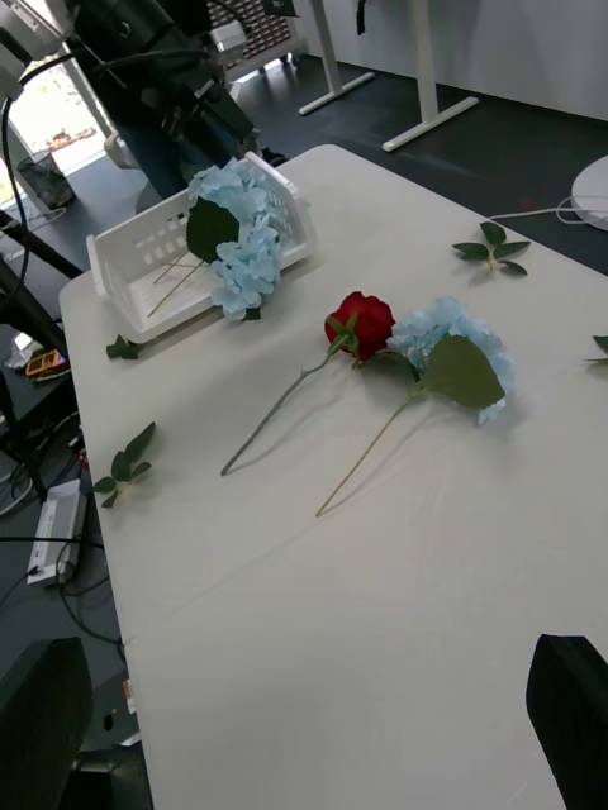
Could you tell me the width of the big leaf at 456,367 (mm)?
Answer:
About 86 mm.
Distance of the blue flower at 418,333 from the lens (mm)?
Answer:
About 591 mm.
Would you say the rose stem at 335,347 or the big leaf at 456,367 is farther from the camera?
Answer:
The rose stem.
